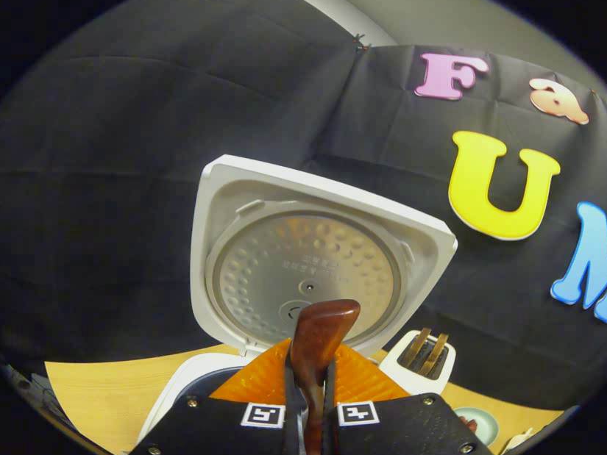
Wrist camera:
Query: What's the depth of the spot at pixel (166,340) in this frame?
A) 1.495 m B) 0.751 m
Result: B
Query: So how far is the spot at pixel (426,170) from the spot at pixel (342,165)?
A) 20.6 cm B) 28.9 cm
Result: B
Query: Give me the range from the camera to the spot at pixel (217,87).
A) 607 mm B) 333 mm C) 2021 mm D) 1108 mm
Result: A
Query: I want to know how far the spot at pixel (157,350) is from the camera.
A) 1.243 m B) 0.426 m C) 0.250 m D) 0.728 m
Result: D
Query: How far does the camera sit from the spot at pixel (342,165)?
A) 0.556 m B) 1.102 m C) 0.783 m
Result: C
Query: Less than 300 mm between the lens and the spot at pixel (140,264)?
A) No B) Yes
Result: A
